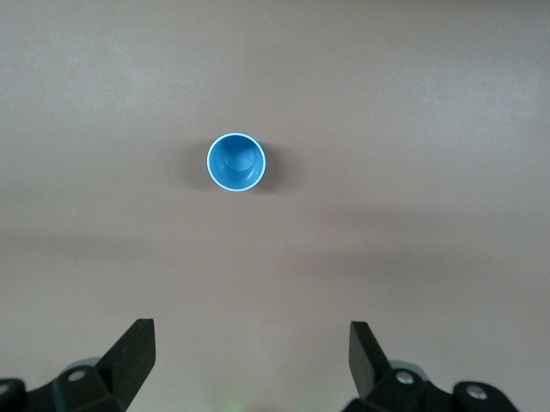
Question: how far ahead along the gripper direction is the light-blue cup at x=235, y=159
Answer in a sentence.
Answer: The approach depth from the fingertips to the light-blue cup at x=235, y=159 is about 0.396 meters.

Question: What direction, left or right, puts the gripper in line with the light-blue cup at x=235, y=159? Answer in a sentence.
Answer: To line up with the light-blue cup at x=235, y=159, the gripper must shift left.

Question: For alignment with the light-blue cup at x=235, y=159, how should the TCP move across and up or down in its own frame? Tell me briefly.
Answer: You'd move 0.053 meters to the left and 0.094 meters up.

